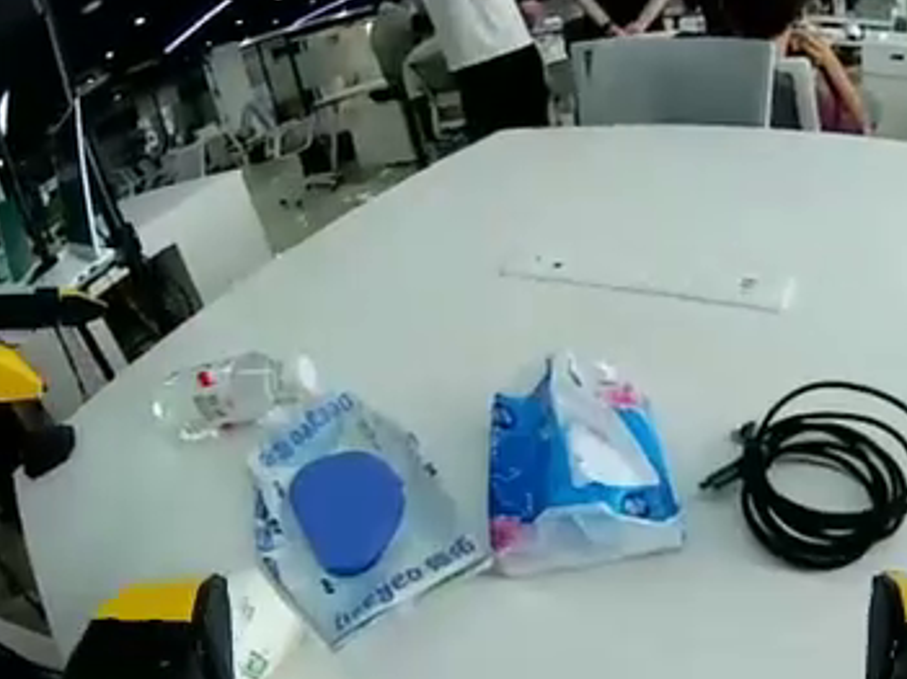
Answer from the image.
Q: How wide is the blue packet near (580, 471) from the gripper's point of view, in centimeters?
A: 11.1
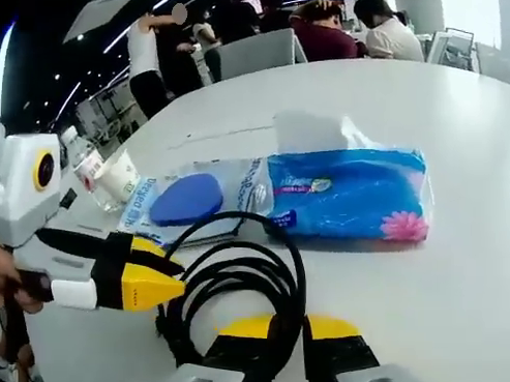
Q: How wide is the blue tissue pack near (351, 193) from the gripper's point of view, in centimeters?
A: 6.8
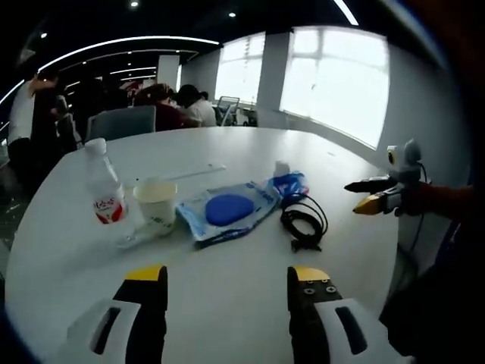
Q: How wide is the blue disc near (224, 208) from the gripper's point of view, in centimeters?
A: 9.6
